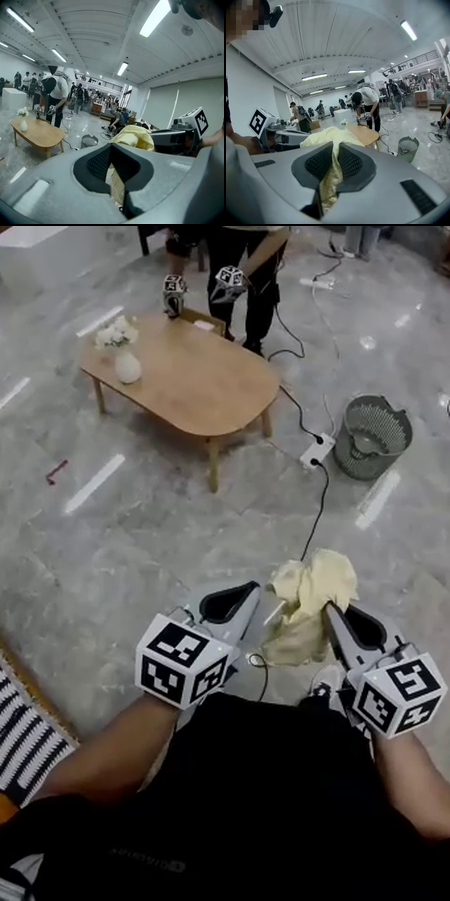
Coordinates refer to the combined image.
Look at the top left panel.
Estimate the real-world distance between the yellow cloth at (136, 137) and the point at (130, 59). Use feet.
Approximately 9.6 ft.
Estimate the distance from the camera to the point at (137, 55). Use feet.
Approximately 5.8 ft.
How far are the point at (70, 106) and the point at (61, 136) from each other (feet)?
Approximately 11.3 ft.
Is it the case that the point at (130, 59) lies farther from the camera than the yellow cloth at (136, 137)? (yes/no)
Yes.
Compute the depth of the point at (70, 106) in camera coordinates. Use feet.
Approximately 12.0 ft.
